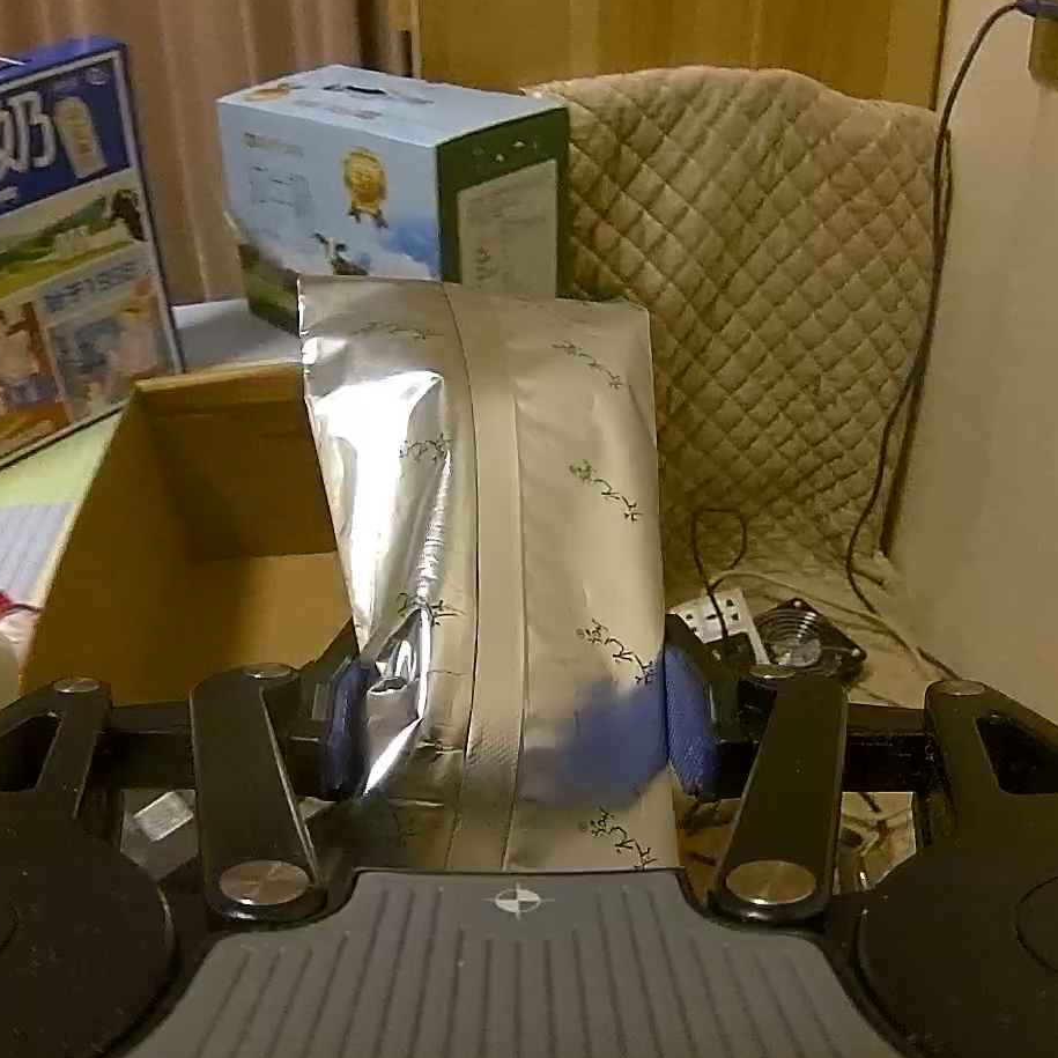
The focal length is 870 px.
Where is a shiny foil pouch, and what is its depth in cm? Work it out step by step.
Pixel: (482, 433)
Endpoints: (344, 579), (661, 562)
Span in the image = √((661 - 344)² + (579 - 562)²) = 317 px
True span ≈ 4.8 cm
Distance from the camera = focal length × true span / span in the image = 870 × 4.8 / 317 = 13.2 cm
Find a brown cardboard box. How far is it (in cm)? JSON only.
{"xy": [200, 563], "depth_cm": 49.3}
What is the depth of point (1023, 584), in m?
0.697
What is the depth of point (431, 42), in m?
0.680
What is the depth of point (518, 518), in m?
0.130
